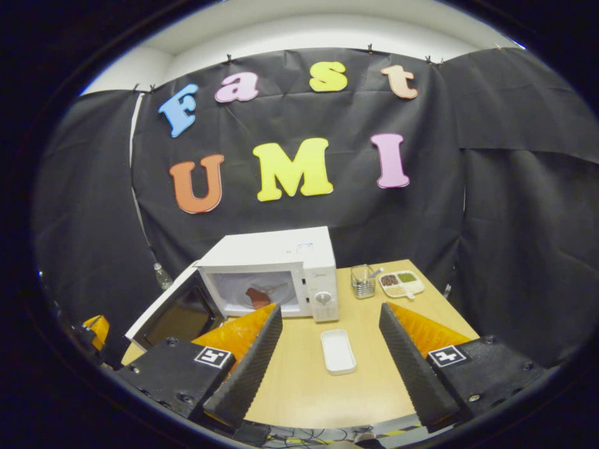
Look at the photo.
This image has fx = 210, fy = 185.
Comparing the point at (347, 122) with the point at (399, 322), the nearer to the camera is the point at (399, 322).
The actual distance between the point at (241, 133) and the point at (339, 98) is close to 51.6 cm.
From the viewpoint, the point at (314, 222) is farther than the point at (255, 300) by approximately 31.8 cm.
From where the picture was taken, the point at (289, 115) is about 82.8 cm away.
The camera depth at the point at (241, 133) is 85.6 cm.
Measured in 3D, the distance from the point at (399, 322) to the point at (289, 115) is 99.9 cm.
